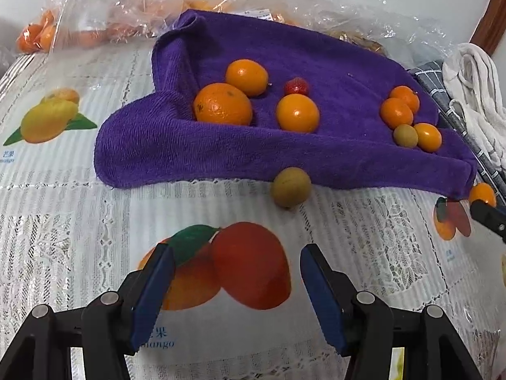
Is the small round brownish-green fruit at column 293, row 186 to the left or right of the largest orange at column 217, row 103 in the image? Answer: Right.
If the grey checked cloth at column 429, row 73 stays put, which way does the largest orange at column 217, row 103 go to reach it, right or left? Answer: Right.
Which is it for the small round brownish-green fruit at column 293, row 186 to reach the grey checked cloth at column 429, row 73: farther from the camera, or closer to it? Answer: Farther.
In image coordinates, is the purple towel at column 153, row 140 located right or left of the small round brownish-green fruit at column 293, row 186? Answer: Left.
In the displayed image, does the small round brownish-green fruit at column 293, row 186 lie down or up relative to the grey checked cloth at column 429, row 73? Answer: Down.
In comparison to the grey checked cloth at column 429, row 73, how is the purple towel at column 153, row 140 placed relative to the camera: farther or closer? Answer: Closer.
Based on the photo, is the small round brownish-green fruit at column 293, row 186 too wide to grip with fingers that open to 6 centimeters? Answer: Nope.
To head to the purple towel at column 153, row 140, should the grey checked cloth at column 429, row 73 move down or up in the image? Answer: Down.
